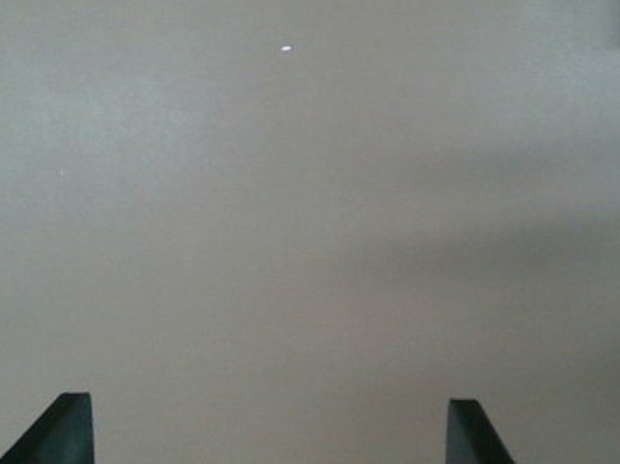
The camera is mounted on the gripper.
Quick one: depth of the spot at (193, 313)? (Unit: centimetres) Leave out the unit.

57

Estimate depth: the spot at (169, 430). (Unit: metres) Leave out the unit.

0.59

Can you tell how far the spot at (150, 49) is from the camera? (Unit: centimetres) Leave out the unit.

54

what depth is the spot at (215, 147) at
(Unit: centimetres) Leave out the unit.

55

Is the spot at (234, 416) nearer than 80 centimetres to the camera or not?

yep

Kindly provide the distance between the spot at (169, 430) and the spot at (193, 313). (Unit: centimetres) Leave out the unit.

12

